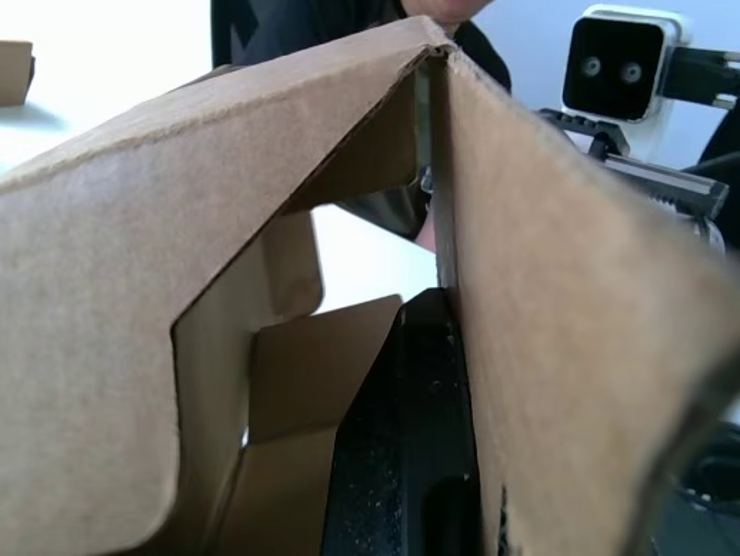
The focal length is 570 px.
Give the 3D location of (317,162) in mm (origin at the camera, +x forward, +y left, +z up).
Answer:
(55, 5, 11)

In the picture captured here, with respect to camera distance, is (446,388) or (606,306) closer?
(606,306)

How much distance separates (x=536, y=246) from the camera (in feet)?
0.217

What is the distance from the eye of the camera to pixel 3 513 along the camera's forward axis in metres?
0.072

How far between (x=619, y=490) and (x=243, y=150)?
4.7 centimetres

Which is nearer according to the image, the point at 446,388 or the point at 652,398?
the point at 652,398

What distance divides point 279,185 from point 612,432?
0.039m

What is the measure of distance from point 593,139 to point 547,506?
0.651 feet

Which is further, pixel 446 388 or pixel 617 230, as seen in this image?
pixel 446 388

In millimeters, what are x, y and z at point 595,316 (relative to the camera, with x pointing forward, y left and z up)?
(54, -22, -4)

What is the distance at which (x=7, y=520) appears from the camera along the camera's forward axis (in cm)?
7.2

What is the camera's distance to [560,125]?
0.236 metres

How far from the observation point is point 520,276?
70 millimetres

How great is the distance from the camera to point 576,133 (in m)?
0.231

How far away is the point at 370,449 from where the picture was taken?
0.069 metres

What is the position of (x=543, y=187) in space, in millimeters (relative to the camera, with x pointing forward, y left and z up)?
(64, -20, 10)

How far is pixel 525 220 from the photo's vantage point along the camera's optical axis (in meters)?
0.069

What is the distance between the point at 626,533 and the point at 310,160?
0.151 ft

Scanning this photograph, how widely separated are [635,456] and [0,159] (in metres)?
0.565

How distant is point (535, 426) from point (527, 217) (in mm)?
25

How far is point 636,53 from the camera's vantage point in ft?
0.734
